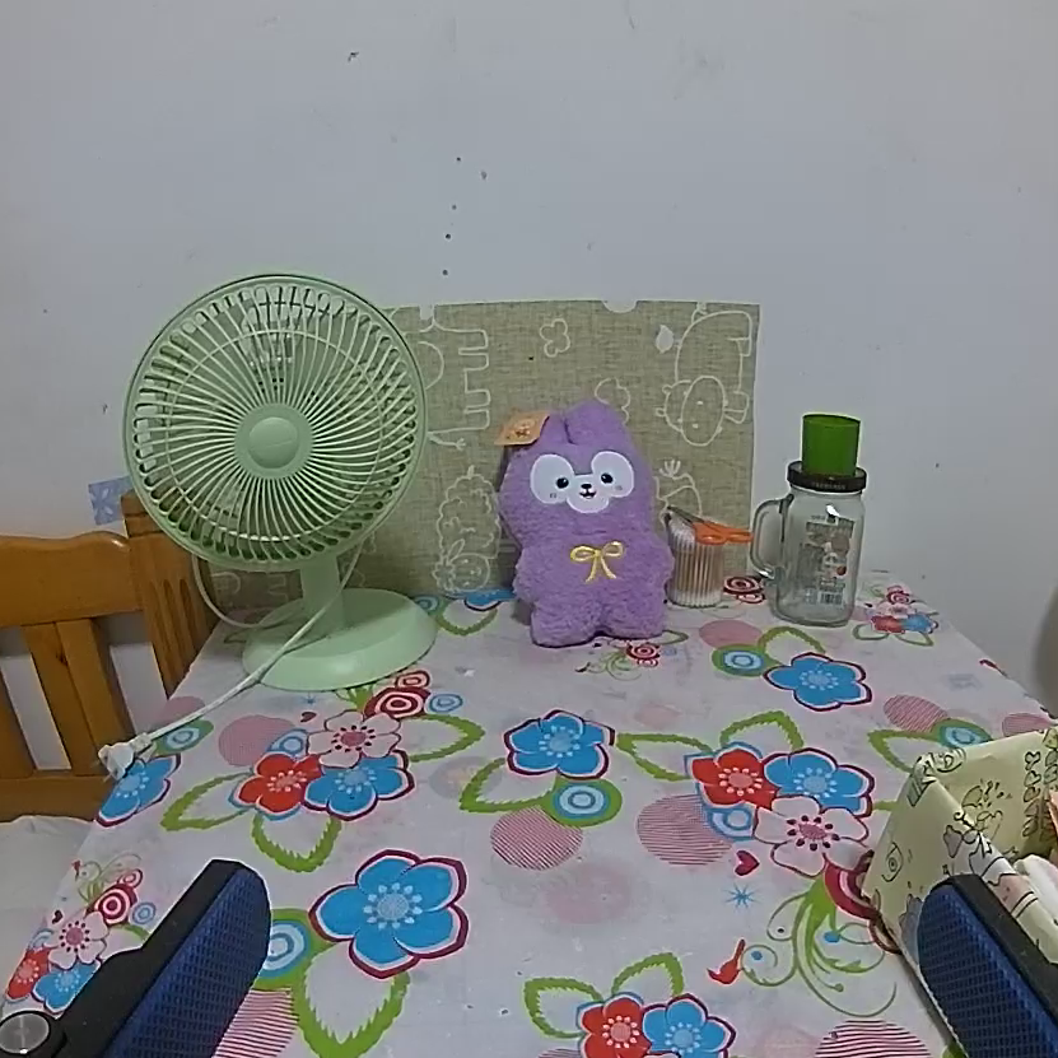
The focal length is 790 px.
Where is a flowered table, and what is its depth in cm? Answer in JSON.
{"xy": [531, 902], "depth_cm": 39.5}
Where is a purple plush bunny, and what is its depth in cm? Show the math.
Position in the image: (585, 539)
Endpoints: (515, 540), (658, 511)
Apparent span = sqrt((658 - 515)^2 + (540 - 511)^2) = 146 px
Physical span ≈ 12.8 cm
Distance = focal length * physical span / apparent span = 790 * 12.8 / 146 = 69.3 cm
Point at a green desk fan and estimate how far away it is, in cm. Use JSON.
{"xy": [283, 494], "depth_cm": 49.3}
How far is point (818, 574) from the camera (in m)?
0.675
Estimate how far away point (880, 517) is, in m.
0.818
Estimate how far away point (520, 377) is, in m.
0.703
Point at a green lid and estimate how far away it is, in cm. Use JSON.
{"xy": [832, 444], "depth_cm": 63.3}
